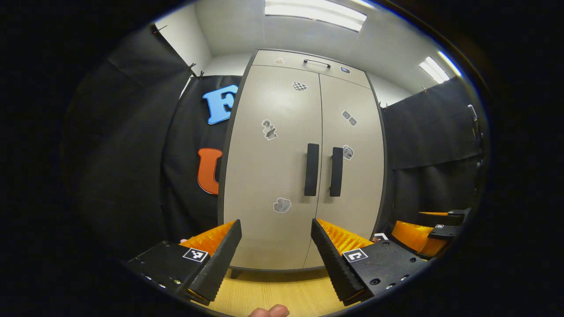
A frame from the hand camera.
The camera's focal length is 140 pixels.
(1) what depth is the spot at (210, 136) at
(Unit: inches)
Solution: 29.8 in
(2) How much farther from the viewer is the spot at (295, 75) than the spot at (256, 170) in inches?
Solution: 2.1 in
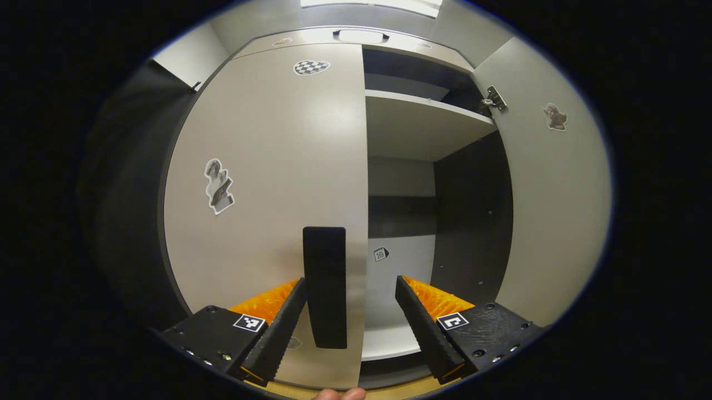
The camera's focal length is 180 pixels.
(3) what depth is the spot at (307, 252) at
(Unit: inches)
Solution: 4.3 in
(4) How much farther from the viewer is the spot at (431, 118) than the spot at (414, 283) in inches?
Solution: 3.8 in
